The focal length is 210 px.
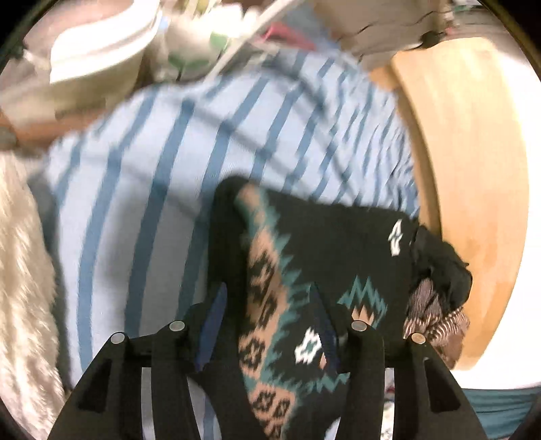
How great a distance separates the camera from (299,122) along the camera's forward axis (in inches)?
8.86

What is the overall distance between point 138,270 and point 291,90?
0.26 metres

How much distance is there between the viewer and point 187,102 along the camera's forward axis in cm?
15.4

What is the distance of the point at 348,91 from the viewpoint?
24.9cm

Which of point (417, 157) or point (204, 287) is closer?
point (204, 287)

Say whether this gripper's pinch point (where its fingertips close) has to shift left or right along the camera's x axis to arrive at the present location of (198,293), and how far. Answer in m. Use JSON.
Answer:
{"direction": "left", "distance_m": 0.058}

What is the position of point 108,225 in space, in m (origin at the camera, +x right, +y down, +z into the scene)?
(-0.117, -0.004, 0.121)

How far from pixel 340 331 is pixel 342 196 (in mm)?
244

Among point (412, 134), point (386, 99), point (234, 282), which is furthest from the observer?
point (412, 134)

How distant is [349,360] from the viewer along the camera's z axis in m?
0.06

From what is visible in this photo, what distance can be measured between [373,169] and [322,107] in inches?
6.33

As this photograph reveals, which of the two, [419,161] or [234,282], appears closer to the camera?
[234,282]

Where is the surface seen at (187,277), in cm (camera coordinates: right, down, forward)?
(-6.5, 3.7, 15.9)

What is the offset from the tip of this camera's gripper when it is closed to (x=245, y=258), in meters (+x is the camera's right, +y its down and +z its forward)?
(-0.017, -0.013, 0.035)

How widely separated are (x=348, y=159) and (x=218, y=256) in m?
0.23

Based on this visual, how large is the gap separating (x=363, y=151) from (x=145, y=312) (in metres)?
0.37

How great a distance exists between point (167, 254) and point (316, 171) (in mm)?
193

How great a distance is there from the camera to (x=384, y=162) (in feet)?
1.17

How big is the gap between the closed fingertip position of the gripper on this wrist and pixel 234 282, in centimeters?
4.2

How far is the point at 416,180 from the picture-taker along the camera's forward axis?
482 millimetres

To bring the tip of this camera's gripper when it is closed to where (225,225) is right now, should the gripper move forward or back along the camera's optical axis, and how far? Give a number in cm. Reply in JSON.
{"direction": "forward", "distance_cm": 3.7}

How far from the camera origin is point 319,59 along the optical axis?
219 millimetres

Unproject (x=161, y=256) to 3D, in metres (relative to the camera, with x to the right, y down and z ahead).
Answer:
(-0.082, 0.020, 0.146)

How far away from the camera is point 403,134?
374 millimetres

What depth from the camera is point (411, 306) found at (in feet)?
1.49

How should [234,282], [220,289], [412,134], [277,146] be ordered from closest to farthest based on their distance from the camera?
[220,289] → [234,282] → [277,146] → [412,134]

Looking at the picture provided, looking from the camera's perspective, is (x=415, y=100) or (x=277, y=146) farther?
(x=415, y=100)
